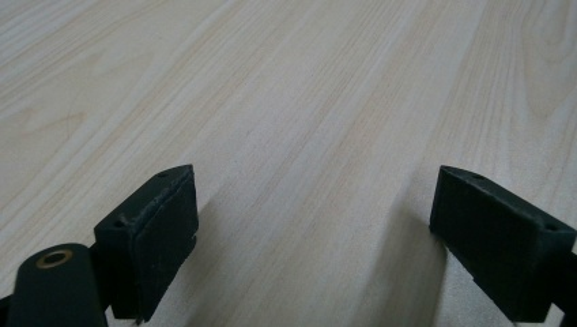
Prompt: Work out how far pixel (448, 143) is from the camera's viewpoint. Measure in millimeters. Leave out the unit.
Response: 120

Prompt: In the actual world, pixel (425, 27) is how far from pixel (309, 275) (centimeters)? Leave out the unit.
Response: 13.6

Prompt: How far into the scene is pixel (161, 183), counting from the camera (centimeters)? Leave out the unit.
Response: 7.6

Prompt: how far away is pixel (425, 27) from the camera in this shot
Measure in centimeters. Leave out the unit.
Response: 15.2

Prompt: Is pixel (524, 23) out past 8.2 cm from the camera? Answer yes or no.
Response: yes

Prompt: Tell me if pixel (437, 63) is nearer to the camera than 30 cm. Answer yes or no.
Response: yes

